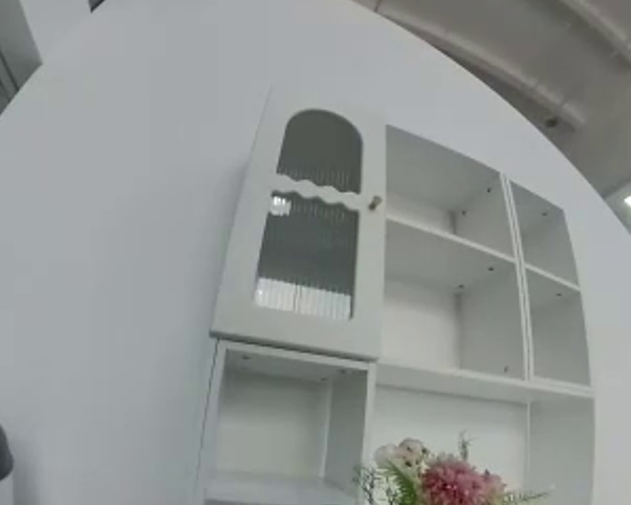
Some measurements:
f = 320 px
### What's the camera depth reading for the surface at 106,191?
Roughly 846 mm.

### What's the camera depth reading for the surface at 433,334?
Roughly 876 mm.

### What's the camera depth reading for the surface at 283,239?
Roughly 601 mm.

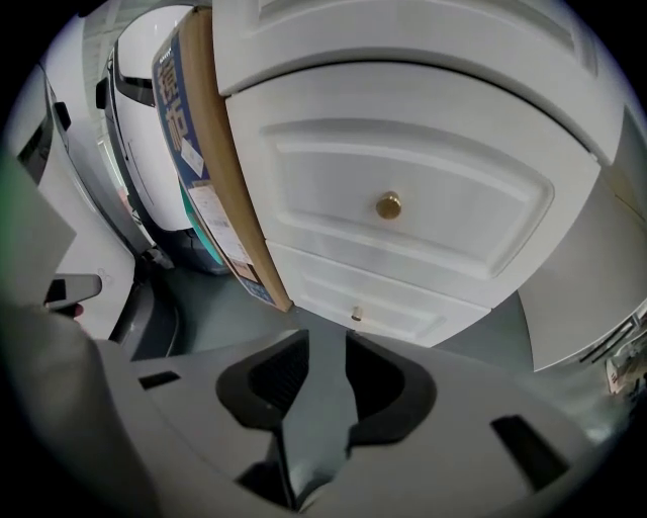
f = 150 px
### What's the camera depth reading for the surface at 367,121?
Roughly 92 mm.

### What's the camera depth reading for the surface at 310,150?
Roughly 125 mm.

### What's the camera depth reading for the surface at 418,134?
Roughly 84 mm.

